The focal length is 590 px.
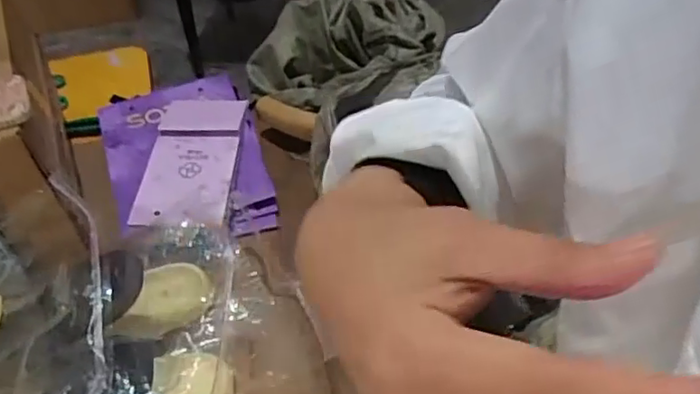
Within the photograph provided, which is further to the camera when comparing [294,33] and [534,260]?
[294,33]

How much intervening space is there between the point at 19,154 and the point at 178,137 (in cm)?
25.0

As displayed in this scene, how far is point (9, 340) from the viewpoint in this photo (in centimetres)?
55.6

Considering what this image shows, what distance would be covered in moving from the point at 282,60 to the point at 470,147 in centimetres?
70.7

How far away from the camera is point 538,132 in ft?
0.811

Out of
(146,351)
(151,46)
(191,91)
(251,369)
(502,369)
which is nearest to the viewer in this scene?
(502,369)

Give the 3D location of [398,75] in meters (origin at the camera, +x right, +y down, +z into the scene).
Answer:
(0.068, -0.171, 0.835)

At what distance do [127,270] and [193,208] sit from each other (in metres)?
0.179

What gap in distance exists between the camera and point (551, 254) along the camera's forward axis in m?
0.172

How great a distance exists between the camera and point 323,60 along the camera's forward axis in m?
0.979

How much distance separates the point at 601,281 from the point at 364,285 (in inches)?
2.68

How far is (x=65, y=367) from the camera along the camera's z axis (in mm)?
503

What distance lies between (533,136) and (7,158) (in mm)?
536

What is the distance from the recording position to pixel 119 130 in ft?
2.827

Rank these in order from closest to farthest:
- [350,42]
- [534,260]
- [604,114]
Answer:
1. [534,260]
2. [604,114]
3. [350,42]

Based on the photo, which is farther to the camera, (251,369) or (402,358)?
(251,369)

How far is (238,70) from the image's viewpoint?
1933 mm

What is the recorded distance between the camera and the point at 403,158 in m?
0.270

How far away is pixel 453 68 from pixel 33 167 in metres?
0.482

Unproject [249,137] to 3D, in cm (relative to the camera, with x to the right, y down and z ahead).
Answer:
(-14.8, -8.7, 87.4)

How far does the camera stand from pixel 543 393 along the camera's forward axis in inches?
5.44

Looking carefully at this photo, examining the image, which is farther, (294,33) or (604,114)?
(294,33)

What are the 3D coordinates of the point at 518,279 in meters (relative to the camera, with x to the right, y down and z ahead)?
(0.049, 0.024, 0.172)
